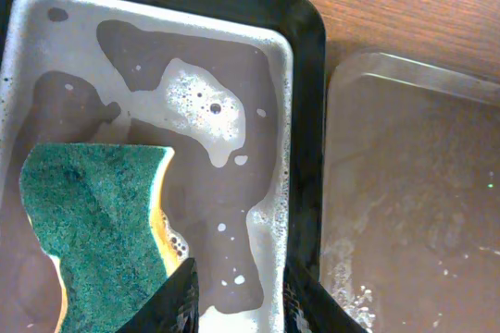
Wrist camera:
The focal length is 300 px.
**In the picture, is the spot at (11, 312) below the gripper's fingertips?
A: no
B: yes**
B

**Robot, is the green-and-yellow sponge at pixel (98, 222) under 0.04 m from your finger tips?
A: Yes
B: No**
B

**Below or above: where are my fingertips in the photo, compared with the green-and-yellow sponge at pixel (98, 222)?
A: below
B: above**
A

